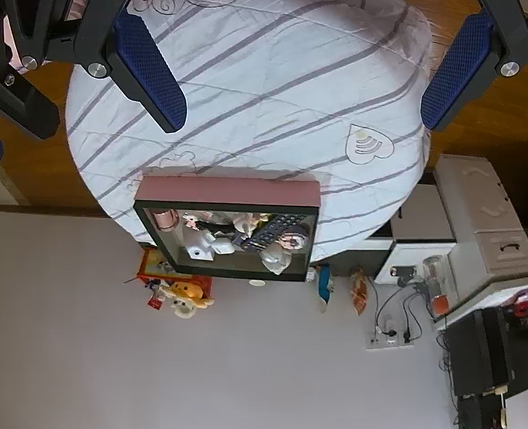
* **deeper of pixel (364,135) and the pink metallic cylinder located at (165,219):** pink metallic cylinder located at (165,219)
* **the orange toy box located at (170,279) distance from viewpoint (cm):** 120.1
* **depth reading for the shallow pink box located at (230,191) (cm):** 39.7
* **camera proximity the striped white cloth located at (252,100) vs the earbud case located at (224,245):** striped white cloth
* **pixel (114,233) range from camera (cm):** 168.1
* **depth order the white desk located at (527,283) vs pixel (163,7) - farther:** white desk located at (527,283)
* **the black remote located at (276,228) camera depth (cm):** 45.6
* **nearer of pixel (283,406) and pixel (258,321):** pixel (283,406)
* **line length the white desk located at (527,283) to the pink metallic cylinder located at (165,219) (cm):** 118.2
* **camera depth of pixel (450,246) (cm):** 102.1
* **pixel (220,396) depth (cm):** 109.3
